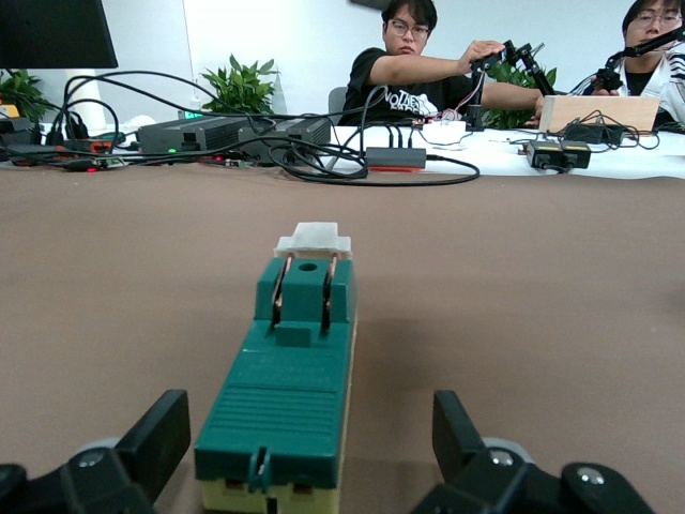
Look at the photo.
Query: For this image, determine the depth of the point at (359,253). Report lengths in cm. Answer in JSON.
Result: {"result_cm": 33.7}
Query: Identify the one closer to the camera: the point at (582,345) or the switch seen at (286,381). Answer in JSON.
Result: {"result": "switch seen at (286,381)"}
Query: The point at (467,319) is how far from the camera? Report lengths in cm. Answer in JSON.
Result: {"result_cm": 24.6}
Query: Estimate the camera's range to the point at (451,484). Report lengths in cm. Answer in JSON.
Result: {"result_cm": 9.4}
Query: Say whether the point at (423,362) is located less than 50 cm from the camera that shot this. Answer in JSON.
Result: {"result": true}
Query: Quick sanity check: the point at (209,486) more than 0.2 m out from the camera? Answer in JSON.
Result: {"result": false}
